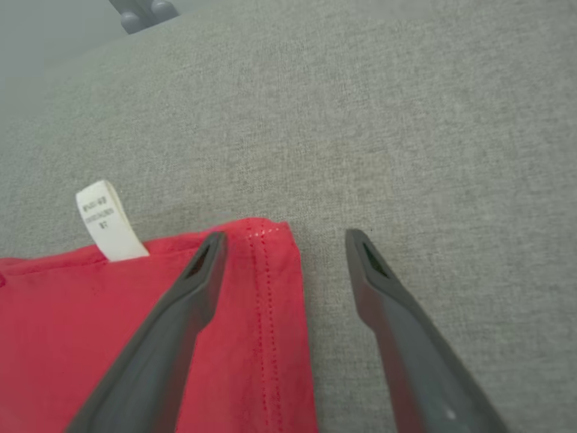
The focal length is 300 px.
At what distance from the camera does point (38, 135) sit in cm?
21.8

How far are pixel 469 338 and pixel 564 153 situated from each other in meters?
0.084

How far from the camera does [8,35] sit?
0.517m

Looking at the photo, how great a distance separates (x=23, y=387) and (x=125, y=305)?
0.072 m

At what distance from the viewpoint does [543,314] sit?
4.03 inches

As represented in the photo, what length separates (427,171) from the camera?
5.08 inches

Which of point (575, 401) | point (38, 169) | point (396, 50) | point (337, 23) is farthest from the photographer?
point (38, 169)

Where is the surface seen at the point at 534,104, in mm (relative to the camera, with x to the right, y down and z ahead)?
(106, -49, 129)

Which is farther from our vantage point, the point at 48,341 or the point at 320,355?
the point at 48,341

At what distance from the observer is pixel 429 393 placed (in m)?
0.058

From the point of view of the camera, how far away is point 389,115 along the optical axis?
0.143 meters

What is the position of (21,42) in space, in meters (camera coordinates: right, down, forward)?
(-0.527, -0.344, 0.534)

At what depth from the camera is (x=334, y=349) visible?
11.4cm

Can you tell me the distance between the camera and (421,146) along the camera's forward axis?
0.134m

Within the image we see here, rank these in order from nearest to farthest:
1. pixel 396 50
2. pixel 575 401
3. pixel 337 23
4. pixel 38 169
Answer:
pixel 575 401 → pixel 396 50 → pixel 337 23 → pixel 38 169

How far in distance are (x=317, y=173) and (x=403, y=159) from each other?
38 millimetres

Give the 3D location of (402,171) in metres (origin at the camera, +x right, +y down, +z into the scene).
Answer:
(0.050, -0.020, 0.131)

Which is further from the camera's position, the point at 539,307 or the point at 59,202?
the point at 59,202

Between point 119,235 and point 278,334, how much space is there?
0.250 ft

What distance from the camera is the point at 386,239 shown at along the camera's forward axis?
0.123 meters

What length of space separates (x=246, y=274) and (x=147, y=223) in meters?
0.067

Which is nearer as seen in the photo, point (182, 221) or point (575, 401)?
point (575, 401)

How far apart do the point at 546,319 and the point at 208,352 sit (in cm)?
12.4
